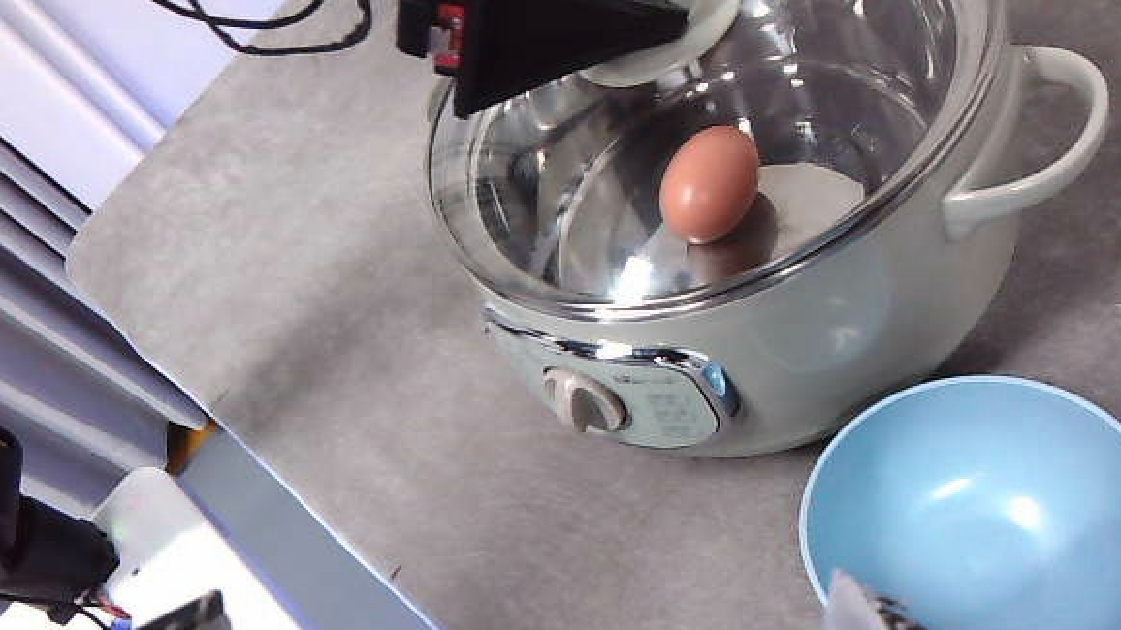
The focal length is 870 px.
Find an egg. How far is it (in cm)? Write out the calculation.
Location: (708, 187)
Endpoints: (681, 235), (740, 130)
Size in the image = √((740 - 681)² + (235 - 130)²) = 120 px
Actual size ≈ 5.4 cm
Distance = focal length × actual size / size in the image = 870 × 5.4 / 120 = 39.1 cm
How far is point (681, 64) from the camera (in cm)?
34.5
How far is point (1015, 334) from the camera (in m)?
0.397
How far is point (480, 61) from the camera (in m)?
0.335
